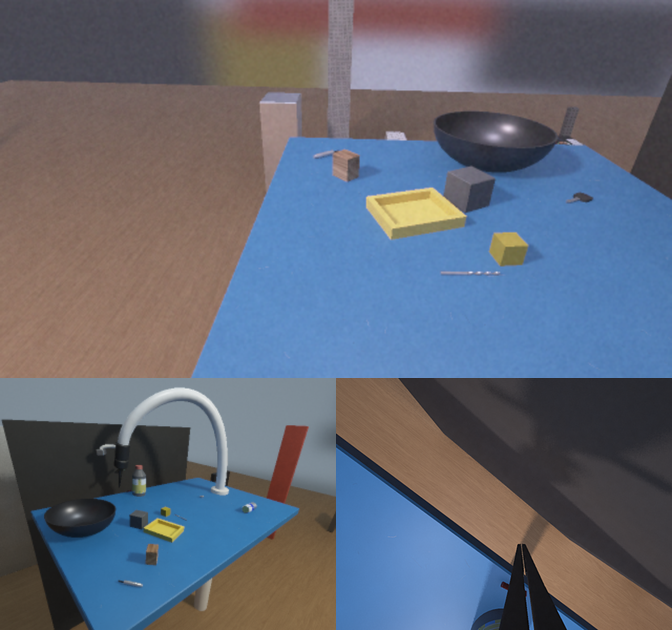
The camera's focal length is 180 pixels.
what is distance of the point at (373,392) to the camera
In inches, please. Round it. 34 inches.
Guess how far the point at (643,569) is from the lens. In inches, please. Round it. 13 inches.
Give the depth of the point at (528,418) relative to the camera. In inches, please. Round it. 6 inches.
